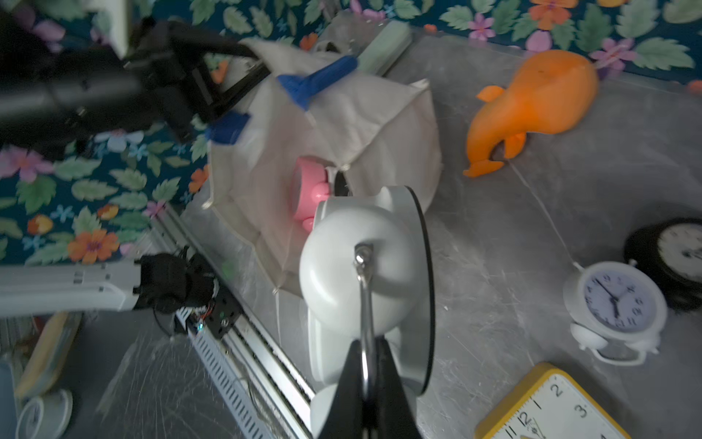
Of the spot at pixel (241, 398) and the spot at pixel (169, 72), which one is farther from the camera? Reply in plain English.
That would be the spot at pixel (241, 398).

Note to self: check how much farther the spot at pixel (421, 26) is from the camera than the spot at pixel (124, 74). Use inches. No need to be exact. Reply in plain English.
Estimated 17 inches.

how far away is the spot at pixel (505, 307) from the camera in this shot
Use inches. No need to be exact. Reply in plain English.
Approximately 14 inches.

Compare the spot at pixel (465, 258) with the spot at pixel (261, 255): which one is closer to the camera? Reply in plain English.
The spot at pixel (261, 255).

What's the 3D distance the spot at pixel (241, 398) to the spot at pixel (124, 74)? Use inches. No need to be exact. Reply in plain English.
Just about 19 inches.

